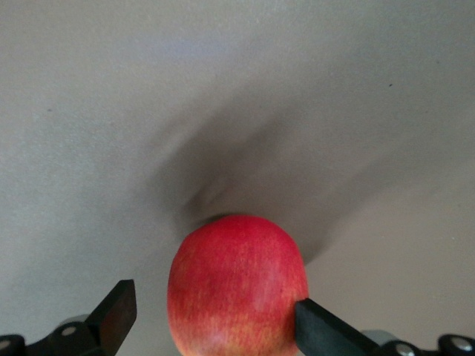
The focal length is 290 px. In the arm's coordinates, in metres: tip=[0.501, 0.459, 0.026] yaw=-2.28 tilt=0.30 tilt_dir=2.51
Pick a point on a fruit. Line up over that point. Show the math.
Fruit: at (238, 279)
Going straight down, the gripper lands at: (221, 254)
Error right in the picture ≈ 0.010 m
Error up in the picture ≈ 0.027 m, ignoring height (the point only appears below the landing spot because of the viewpoint)
Picture right, in the arm's axes = (cos(yaw), sin(yaw)) = (cos(-2.28), sin(-2.28)) = (-0.651, -0.759)
Picture up, in the arm's axes = (-sin(yaw), cos(yaw)) = (0.759, -0.651)
Move = error right * picture right + error up * picture up = 0.010 * (-0.651, -0.759) + 0.027 * (0.759, -0.651) = (0.014, -0.025) m
Goal = tip + move = (0.501, 0.459) + (0.014, -0.025) = (0.515, 0.434) m
Distance to move = sqrt(0.014^2 + (-0.025)^2) = 0.029 m
Already lined up (within 0.02 m)? 0.029 >= 0.02, so no
